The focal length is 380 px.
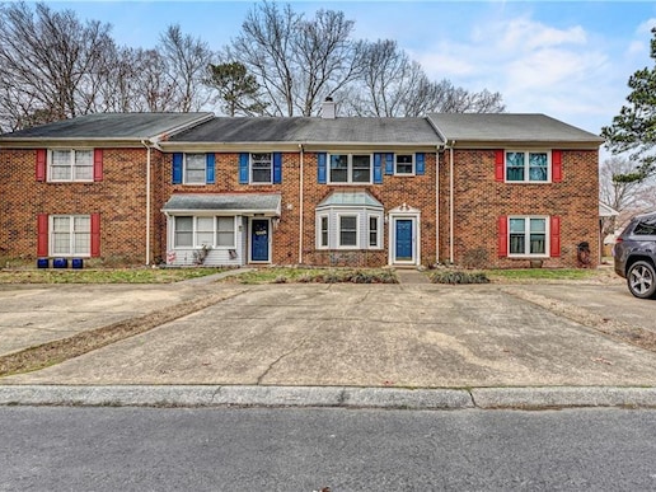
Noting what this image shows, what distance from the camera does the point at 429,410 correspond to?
113 inches

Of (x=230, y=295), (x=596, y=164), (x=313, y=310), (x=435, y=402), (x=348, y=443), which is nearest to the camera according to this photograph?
(x=348, y=443)

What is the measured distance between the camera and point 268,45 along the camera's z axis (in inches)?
1111

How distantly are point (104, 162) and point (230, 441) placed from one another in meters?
16.6

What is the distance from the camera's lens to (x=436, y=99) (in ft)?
95.7

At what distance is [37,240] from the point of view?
15946 mm

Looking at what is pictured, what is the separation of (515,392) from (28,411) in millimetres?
3739

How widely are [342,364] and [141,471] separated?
6.43 feet

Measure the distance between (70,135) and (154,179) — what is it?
3.85 m

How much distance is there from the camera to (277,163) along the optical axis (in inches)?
641

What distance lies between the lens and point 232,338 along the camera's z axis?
4.71 meters

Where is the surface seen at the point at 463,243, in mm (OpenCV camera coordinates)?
(5475, -102, 15372)

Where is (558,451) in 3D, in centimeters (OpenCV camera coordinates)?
(138, 123, 227)

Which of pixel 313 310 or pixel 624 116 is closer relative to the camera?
pixel 313 310

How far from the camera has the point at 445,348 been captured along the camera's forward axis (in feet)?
13.7

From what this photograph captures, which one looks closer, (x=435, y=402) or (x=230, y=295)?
(x=435, y=402)

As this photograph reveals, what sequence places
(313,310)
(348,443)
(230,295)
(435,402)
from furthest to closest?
(230,295), (313,310), (435,402), (348,443)

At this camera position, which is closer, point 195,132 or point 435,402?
point 435,402

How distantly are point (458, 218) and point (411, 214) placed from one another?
1.88 metres

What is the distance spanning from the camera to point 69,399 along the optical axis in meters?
3.10

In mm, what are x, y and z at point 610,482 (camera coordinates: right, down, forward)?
(1488, 1243, 1984)

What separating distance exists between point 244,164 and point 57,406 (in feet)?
46.7

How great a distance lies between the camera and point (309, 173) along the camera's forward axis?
1620 cm
